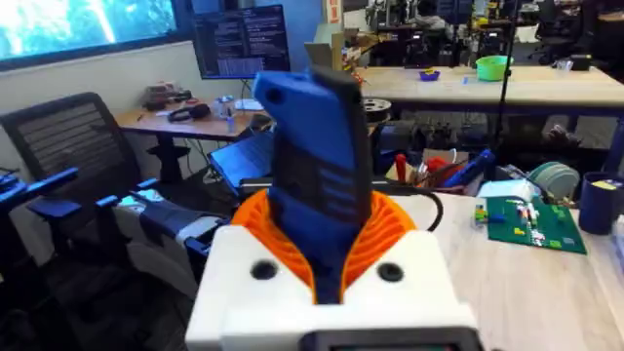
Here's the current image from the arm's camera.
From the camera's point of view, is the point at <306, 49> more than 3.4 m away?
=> no
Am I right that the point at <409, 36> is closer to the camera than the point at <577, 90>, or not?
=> no
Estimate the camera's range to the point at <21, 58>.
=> 1.79 m
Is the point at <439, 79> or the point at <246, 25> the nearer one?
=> the point at <246, 25>
